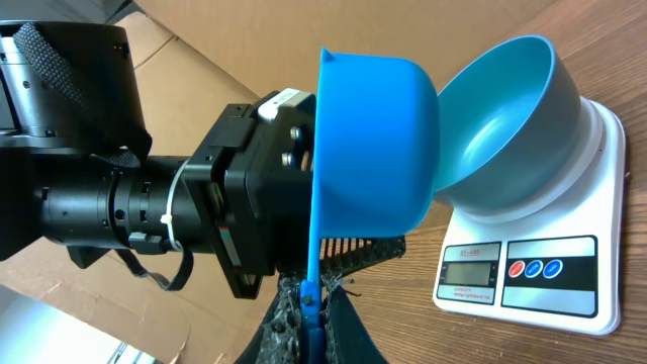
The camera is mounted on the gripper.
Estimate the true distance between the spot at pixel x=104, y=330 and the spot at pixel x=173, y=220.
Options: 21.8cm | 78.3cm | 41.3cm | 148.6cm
78.3cm

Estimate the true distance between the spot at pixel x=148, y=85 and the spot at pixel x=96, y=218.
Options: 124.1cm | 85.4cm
85.4cm

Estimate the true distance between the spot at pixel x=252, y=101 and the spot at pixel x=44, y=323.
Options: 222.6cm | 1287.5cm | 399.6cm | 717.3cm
222.6cm

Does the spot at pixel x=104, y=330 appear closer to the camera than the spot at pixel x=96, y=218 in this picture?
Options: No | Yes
No

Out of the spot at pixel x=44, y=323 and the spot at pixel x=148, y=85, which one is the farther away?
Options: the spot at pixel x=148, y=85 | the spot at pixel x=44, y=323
the spot at pixel x=44, y=323

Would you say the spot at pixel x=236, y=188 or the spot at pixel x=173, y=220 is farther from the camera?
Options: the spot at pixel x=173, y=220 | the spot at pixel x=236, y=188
the spot at pixel x=173, y=220

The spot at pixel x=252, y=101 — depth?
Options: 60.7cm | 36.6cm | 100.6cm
100.6cm

